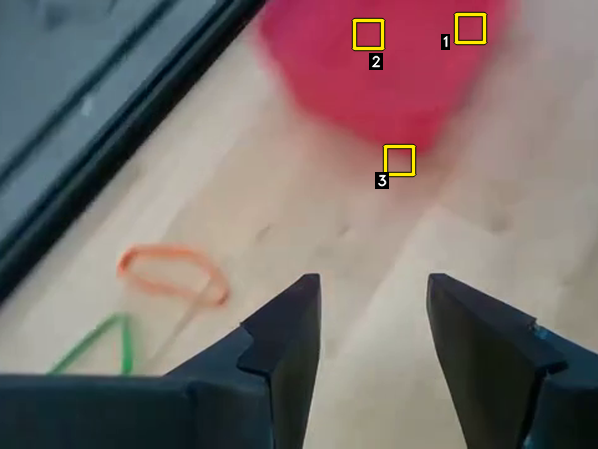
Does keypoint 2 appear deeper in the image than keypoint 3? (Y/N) Y.
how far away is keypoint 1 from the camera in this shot 292 mm.
